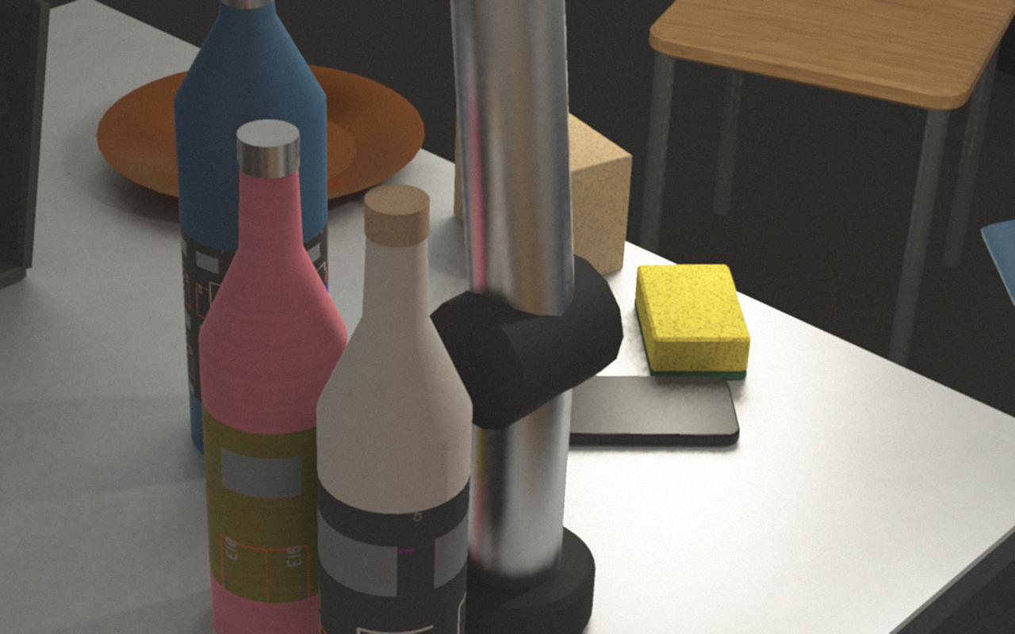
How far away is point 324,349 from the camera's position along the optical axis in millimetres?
1004

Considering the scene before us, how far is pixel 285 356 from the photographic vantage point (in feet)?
3.257

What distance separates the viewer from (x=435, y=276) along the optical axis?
1.452 m

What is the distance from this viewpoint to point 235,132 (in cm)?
111.8

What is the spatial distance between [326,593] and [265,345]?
0.427ft

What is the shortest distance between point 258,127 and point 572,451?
0.384m

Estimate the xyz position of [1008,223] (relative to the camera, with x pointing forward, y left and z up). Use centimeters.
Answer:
(81.6, -20.5, 3.8)

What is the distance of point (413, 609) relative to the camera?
0.992m

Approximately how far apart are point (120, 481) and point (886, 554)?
1.532 ft

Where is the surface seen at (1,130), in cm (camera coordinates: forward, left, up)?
(139.9, 35.5, 13.1)

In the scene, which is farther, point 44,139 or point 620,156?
point 44,139

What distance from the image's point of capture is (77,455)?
124.5 centimetres

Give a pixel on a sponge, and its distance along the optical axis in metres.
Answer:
[691, 321], 1.348 metres

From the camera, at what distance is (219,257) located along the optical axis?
1163 mm

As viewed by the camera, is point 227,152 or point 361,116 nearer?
point 227,152

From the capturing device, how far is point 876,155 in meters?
3.451

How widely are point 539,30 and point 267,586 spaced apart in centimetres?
33.6

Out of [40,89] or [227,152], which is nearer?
[227,152]
